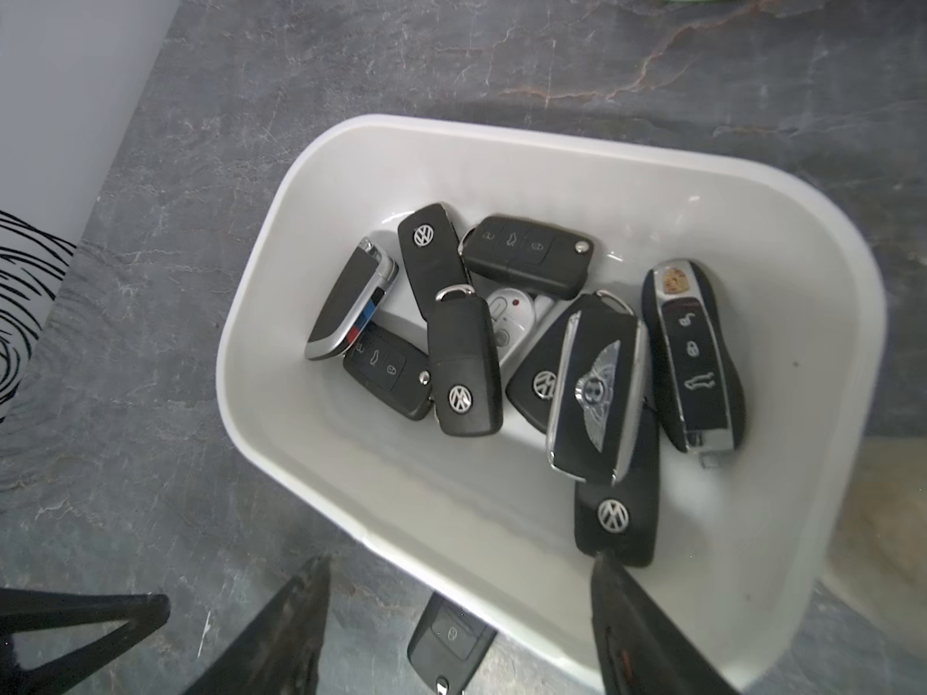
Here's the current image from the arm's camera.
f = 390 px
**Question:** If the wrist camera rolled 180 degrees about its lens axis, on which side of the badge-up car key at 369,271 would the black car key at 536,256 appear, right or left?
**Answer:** Left

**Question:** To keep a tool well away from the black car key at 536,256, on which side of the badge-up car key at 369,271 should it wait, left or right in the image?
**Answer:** Left

